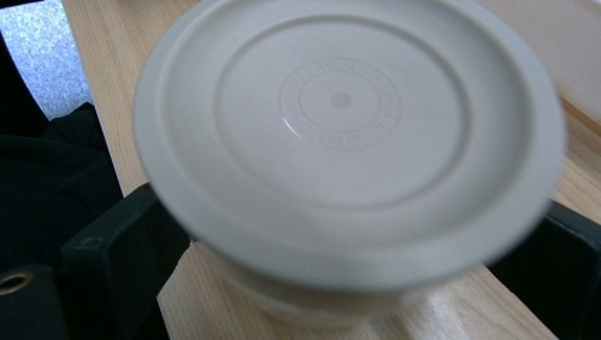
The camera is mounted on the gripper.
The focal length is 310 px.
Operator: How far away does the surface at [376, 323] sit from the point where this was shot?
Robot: 11.5 centimetres.
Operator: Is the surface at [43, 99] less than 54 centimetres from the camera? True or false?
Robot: False.
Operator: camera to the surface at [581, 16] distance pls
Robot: 20.2 centimetres.
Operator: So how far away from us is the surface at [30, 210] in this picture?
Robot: 17.3 centimetres.
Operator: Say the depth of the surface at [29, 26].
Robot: 114.4 centimetres.
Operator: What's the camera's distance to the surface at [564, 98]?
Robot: 16.3 centimetres.
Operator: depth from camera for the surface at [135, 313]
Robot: 6.7 centimetres.
